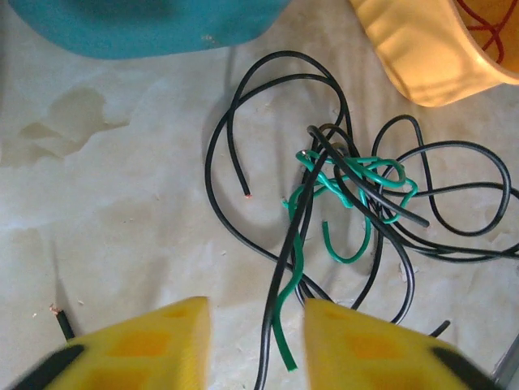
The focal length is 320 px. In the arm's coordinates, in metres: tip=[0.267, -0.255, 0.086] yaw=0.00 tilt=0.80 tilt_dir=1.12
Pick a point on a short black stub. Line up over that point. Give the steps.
Short black stub: pixel (63, 323)
Where the gripper would land: (197, 299)
Offset right in the image ~ -0.057 m
Offset up in the image ~ -0.010 m
Image right, in the arm's axes = (cos(yaw), sin(yaw)) = (cos(0.00), sin(0.00)) = (1.000, 0.000)
Image up, in the arm's axes = (-sin(yaw), cos(yaw)) = (0.000, 1.000)
Move = offset right * image right + offset up * image up = -0.057 * (1.000, 0.000) + (-0.010) * (0.000, 1.000) = (-0.057, -0.010) m
New position = tip + move = (0.267, -0.255) + (-0.057, -0.010) = (0.210, -0.265) m
Distance to move = sqrt((-0.057)**2 + (-0.010)**2) = 0.058 m
Lined up already (within 0.02 m)? 0.058 >= 0.02, so no
